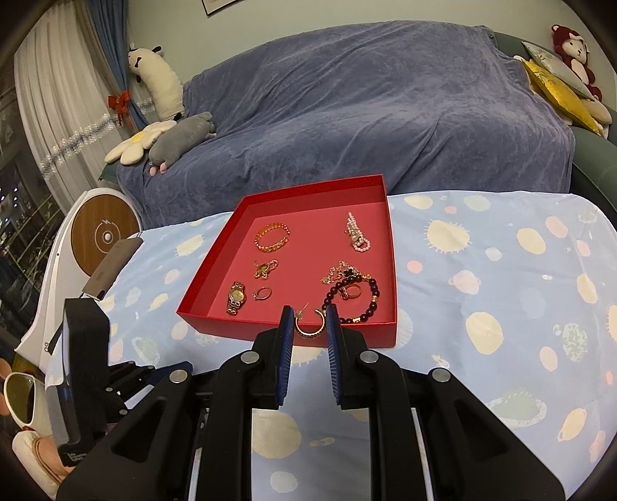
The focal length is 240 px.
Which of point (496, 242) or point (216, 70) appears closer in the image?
point (496, 242)

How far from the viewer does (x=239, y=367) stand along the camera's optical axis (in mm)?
71

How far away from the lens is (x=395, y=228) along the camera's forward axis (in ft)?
1.05

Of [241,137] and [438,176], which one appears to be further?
[241,137]

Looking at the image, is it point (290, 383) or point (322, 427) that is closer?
point (322, 427)

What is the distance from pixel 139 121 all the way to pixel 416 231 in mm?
1933

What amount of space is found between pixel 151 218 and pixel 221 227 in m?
0.97

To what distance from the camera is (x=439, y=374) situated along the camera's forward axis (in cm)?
6.2

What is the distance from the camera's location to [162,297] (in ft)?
1.12

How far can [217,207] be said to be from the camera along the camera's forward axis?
3.202 feet

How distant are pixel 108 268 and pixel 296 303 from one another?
544 mm

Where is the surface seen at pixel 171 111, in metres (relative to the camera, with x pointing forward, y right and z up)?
(1.349, -1.042, 1.047)

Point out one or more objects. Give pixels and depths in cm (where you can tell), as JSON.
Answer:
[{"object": "blue-grey cover", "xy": [366, 115], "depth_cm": 75.2}, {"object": "gold watch", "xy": [236, 298], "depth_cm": 28.8}, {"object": "dark bead bracelet", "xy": [356, 298]}, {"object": "red tray", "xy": [390, 269]}, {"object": "gold hoop earring", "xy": [308, 328]}, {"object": "grey remote", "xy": [112, 265], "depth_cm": 46.1}]

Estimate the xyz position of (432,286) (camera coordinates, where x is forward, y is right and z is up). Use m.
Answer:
(0.237, 0.138, -0.041)

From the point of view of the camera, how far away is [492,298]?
0.20 metres

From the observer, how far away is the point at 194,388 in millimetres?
64

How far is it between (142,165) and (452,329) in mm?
1478

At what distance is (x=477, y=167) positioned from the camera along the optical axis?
0.62 meters
